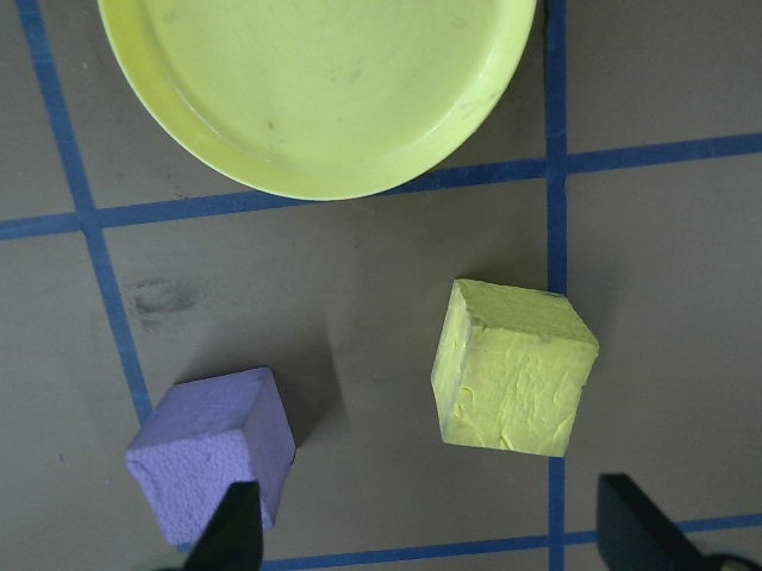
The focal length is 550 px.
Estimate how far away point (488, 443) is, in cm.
25.7
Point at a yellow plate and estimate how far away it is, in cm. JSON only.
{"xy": [318, 100], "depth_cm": 26.1}
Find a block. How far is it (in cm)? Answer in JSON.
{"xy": [517, 351], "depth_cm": 24.1}
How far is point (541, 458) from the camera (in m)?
0.332
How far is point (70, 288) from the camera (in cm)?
29.5
